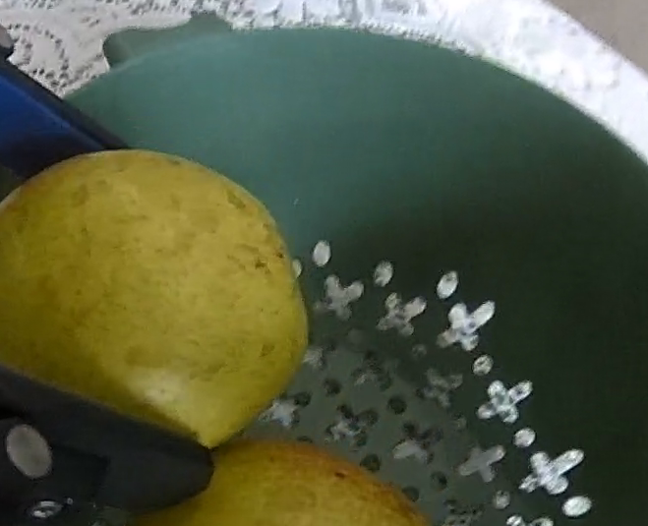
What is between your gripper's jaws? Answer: A yellow, rounded fruit is between my gripper's jaws.
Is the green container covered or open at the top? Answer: It is open at the top.
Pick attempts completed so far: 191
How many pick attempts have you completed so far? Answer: I have completed 191 pick attempts so far.
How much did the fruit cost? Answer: I can't tell from the photo.
Out of the green perforated plastic colander at (628, 199) and pixel (356, 261), which is closer in? Answer: The green perforated plastic colander at (628, 199)
From the camera, how far is pixel (220, 65)? Answer: 193 mm
